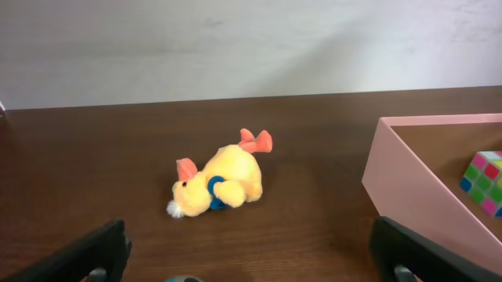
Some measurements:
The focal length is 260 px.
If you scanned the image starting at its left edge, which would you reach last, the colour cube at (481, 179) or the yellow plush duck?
the colour cube
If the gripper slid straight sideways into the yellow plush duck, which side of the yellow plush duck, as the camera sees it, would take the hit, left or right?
right
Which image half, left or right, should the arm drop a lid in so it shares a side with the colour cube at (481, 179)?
right
